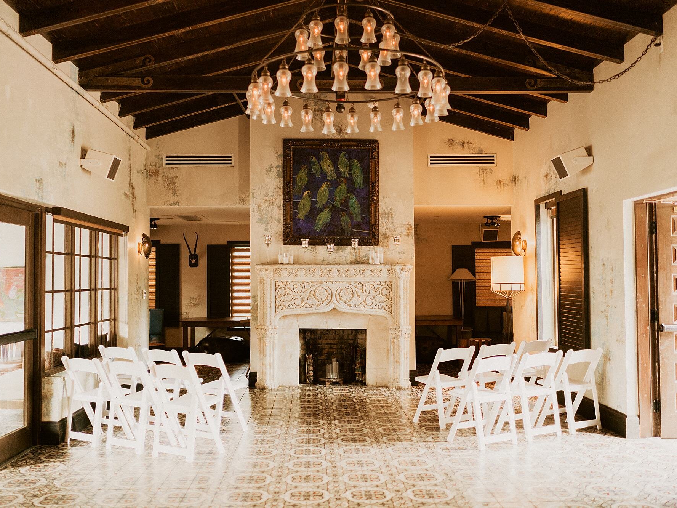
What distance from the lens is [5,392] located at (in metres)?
4.82

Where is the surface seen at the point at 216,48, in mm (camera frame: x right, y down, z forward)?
(-1337, -2250, 6069)

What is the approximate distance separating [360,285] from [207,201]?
110 inches

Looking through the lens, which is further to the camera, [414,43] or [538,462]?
[414,43]

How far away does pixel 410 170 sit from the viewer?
8347mm

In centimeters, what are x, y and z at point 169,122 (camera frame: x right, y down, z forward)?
(-261, -203, 857)

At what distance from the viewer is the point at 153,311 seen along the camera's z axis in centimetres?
1149

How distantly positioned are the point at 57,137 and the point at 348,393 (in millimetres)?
4770

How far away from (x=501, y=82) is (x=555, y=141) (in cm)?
148

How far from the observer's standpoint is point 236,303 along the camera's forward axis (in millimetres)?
11947

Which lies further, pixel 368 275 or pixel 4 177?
pixel 368 275

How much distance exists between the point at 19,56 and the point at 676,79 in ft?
18.1

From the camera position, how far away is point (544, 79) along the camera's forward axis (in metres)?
5.98

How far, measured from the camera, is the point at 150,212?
30.3ft

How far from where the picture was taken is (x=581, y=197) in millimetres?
6254

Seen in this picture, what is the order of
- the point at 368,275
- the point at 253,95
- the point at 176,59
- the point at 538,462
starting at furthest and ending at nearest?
the point at 368,275, the point at 176,59, the point at 538,462, the point at 253,95

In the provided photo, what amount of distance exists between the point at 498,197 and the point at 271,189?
3588 mm

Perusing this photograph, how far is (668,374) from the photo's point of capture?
5.32 metres

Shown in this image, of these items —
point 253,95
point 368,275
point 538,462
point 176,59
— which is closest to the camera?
point 253,95

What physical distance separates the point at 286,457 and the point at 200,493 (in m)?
0.99

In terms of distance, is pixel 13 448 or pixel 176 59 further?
pixel 176 59

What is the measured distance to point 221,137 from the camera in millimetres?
8748

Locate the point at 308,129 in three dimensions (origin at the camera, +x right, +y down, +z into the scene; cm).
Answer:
(-23, -98, 436)
